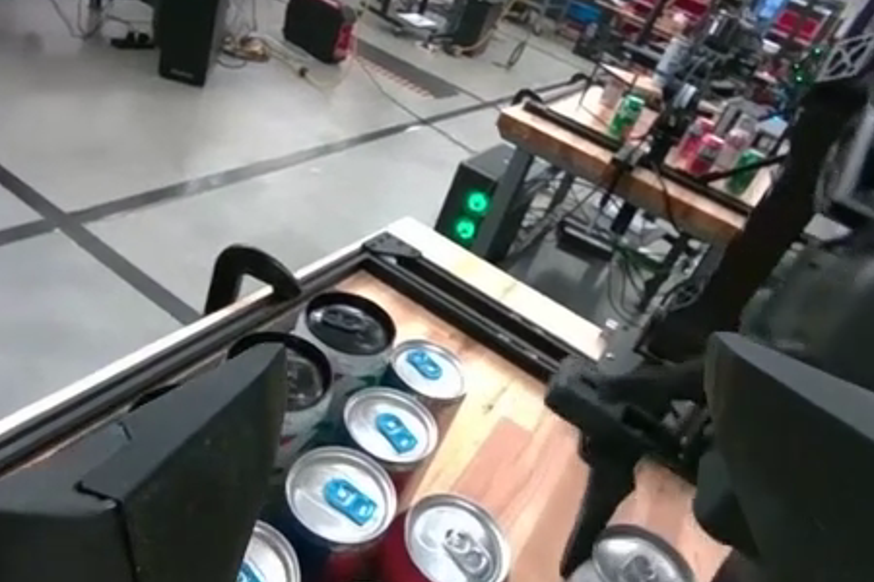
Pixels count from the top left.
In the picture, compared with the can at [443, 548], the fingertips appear higher.
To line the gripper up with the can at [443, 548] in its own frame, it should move 1 millimeter left and 174 millimeters down.
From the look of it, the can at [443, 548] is 298 millimeters from the camera.
